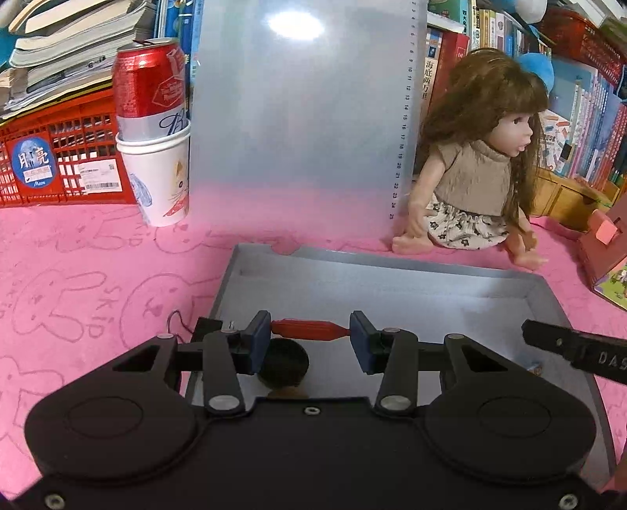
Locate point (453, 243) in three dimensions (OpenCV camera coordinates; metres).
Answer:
(0.156, -0.004, 0.295)

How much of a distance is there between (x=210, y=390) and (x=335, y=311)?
0.16m

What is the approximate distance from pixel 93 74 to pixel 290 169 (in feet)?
0.76

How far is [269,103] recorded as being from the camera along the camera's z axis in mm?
249

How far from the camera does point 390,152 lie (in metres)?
0.27

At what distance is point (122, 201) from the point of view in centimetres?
29.8

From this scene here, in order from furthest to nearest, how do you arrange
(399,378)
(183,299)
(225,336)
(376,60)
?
(376,60) > (183,299) > (225,336) > (399,378)

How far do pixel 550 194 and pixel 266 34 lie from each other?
487 millimetres

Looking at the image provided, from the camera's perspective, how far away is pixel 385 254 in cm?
28.1

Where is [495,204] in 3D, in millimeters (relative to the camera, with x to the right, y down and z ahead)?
(215, -50, 293)

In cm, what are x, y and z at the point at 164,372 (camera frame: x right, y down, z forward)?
(-4.1, 3.5, 6.8)

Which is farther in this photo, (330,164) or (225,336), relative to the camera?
(330,164)

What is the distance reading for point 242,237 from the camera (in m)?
0.28

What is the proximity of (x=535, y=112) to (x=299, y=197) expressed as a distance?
27.4 centimetres

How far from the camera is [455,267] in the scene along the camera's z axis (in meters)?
0.23

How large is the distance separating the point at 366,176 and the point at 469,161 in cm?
11.7

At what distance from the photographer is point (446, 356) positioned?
0.08m

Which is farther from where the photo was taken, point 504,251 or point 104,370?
point 504,251

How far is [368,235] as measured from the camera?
0.30m

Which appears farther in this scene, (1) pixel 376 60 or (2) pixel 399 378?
(1) pixel 376 60

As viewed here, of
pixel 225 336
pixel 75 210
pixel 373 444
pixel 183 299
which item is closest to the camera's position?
pixel 373 444

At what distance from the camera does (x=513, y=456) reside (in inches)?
1.37

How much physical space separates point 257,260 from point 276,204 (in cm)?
8.3
